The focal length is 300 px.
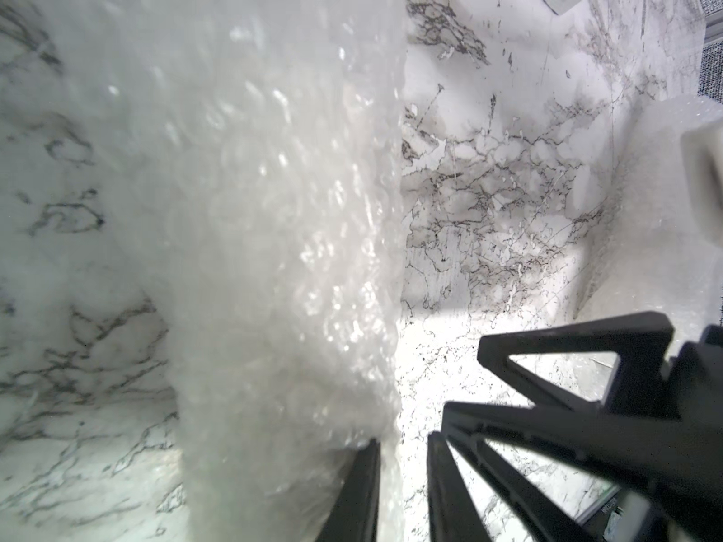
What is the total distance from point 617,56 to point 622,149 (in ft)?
0.267

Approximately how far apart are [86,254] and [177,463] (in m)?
0.073

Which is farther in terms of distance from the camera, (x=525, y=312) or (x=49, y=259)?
(x=525, y=312)

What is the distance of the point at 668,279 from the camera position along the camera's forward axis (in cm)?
23.1

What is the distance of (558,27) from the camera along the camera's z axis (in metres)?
0.210

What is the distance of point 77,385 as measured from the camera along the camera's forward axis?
0.101m

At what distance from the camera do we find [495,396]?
21.2 cm

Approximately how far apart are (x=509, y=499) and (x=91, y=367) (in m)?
0.136

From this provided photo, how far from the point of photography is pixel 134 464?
0.109 metres

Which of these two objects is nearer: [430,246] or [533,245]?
[430,246]

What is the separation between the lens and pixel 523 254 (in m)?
0.215

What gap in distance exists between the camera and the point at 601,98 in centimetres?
25.4

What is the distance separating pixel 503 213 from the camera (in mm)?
198

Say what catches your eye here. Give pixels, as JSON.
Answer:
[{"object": "roll", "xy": [258, 234]}]

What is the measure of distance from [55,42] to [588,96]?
1.064ft

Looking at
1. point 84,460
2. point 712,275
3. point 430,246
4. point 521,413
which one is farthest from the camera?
point 712,275

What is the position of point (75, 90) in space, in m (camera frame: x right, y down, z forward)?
(-0.077, -0.046, 0.092)

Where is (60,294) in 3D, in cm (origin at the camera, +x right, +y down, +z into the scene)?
(-8.6, 0.6, 9.7)
